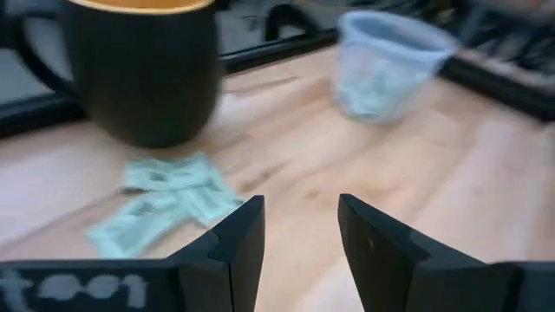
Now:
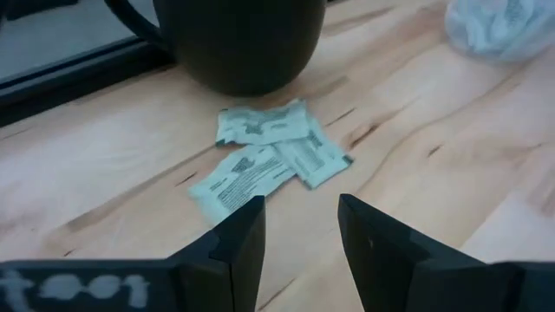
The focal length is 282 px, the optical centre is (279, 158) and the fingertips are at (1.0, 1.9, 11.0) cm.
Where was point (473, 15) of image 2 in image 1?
[353, 86]
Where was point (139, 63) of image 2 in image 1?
[52, 116]
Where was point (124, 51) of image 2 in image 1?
[38, 105]
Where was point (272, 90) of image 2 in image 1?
[177, 143]
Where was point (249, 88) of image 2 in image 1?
[155, 139]
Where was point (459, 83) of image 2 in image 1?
[341, 139]
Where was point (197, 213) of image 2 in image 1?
[94, 253]
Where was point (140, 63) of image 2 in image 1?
[54, 116]
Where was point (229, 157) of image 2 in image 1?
[131, 202]
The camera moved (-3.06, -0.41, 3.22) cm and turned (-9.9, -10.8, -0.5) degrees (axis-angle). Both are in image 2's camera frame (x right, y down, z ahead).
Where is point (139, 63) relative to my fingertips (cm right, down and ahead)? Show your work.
Match in image 1: (52, 116)
Lens distortion: small, but the point shifts too little to triangulate reliably
Depth ≈ 20.6 cm
Right of the camera ≈ -10.4 cm
Down from the camera ≈ -7.0 cm
Offset = (right, down, depth) − fingertips = (-10.4, -7.0, 20.6) − (1.0, 1.9, 11.0) = (-11.4, -8.9, 9.6) cm
If I closed now, would that point be between the fingertips? no
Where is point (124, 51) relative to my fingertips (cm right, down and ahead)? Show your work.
Match in image 1: (38, 105)
Lens distortion: small, but the point shifts too little to triangulate reliably
Depth ≈ 19.6 cm
Right of the camera = (x − centre x) × depth ÷ focal length = (124 − 279) × 19.6 ÷ 282 = -10.8 cm
Down from the camera = (y − centre y) × depth ÷ focal length = (51 − 158) × 19.6 ÷ 282 = -7.4 cm
Offset = (right, down, depth) − fingertips = (-10.8, -7.4, 19.6) − (1.0, 1.9, 11.0) = (-11.8, -9.3, 8.6) cm
If I closed now, would that point be between the fingertips? no
